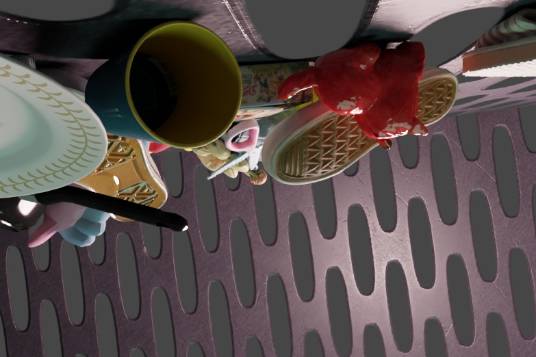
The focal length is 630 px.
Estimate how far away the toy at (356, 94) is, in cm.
55.5
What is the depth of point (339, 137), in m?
0.621
